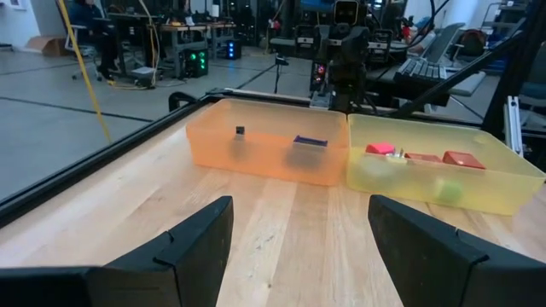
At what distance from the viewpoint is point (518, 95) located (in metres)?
0.62

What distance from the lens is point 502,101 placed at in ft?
2.07

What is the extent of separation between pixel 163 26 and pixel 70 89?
67.31 inches

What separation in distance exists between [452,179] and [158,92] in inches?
164.31

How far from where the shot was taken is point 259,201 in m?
0.38

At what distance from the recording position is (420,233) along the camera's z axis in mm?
75

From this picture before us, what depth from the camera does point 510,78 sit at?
1.998ft

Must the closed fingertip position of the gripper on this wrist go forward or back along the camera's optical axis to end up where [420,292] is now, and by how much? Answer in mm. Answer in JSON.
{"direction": "back", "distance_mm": 34}

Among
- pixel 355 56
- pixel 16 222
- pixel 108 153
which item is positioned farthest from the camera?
pixel 355 56

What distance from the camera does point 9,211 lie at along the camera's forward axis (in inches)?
12.25

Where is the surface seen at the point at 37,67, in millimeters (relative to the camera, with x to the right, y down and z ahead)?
(-4032, -1502, 4642)

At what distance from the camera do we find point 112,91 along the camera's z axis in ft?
12.61

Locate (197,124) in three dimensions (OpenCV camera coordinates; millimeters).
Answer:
(-133, -53, 470)

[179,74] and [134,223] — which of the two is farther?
[179,74]

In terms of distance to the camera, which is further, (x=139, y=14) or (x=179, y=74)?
(x=179, y=74)

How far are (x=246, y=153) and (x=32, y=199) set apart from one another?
0.896 ft

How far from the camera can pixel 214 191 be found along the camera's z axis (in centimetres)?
39.2

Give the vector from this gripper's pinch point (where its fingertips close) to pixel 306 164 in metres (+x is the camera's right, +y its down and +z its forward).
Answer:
(0.036, -0.007, 0.301)

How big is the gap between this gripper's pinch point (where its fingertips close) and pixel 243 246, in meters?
0.22

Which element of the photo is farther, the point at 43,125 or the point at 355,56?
the point at 43,125

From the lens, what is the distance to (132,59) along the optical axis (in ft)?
15.12

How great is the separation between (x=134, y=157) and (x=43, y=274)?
47.4cm

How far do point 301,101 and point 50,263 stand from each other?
2.164 feet

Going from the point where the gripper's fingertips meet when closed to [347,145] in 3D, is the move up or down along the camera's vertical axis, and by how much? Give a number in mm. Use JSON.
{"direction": "up", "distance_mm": 35}

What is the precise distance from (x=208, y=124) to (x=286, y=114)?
16.0 centimetres

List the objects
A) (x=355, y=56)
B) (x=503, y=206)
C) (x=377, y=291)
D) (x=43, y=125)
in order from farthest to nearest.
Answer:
(x=43, y=125), (x=355, y=56), (x=503, y=206), (x=377, y=291)

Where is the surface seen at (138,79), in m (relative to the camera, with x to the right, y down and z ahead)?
(-2.140, -1.197, 4.298)
